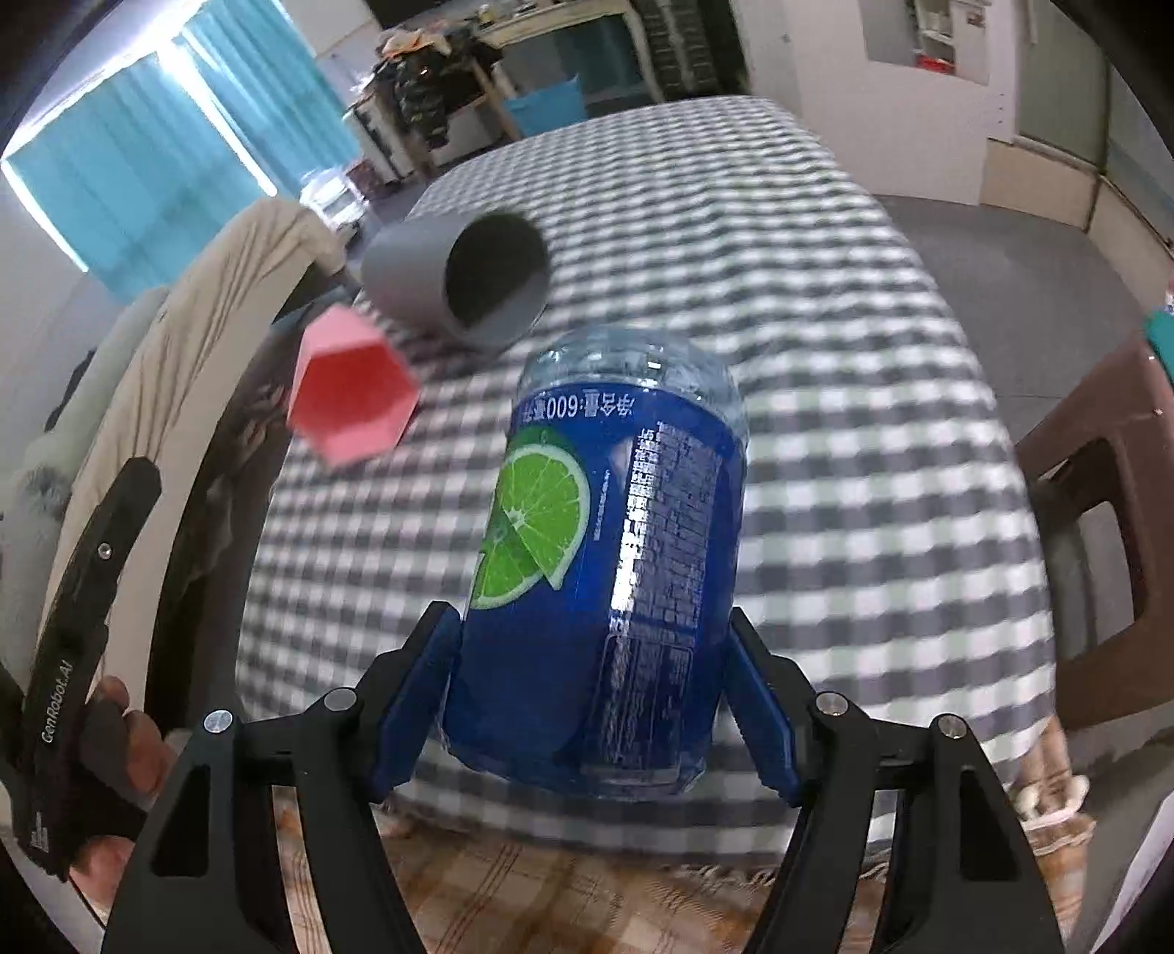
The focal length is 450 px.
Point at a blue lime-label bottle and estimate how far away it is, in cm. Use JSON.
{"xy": [609, 558], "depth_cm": 8.9}
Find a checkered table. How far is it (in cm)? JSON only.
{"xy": [844, 381], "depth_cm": 15.2}
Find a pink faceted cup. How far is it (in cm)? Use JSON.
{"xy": [352, 396], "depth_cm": 20.2}
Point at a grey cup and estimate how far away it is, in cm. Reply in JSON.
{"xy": [462, 279], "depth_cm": 24.1}
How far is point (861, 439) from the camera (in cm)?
14.1
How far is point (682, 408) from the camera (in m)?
0.100
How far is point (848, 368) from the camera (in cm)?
15.5
